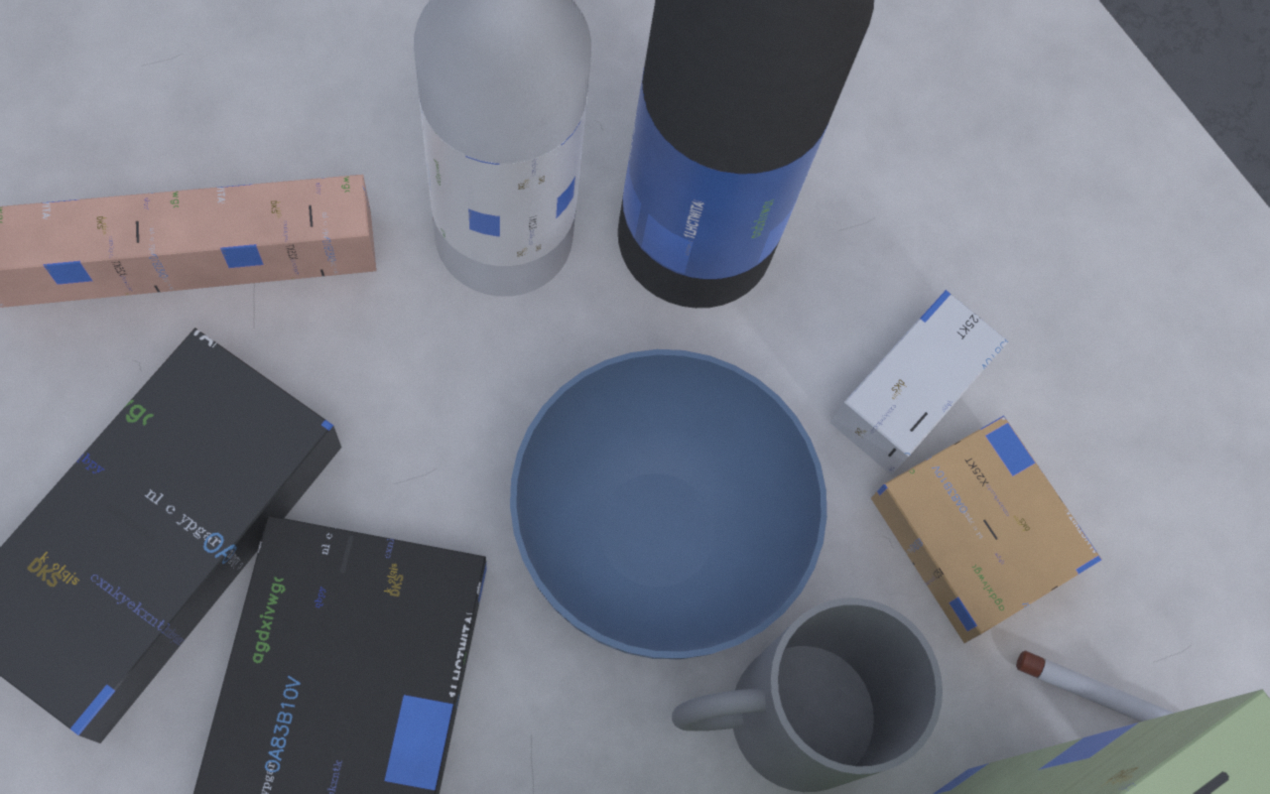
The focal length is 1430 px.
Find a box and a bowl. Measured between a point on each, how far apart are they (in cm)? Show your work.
Box: pixel (150, 532), depth ≈ 67.8 cm
Bowl: pixel (668, 504), depth ≈ 74.0 cm
Offset in the image plane ≈ 24.7 cm
Depth offset = 74.0 − 67.8 = 6.2 cm
Total distance = √(offset in the image plane² + depth offset²) = √(24.7² + 6.2²) = 25.5 cm
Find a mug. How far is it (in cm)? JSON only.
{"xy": [830, 698], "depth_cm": 71.4}
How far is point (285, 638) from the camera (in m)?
0.675
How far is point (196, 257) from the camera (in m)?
0.726
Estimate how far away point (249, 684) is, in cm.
66.7
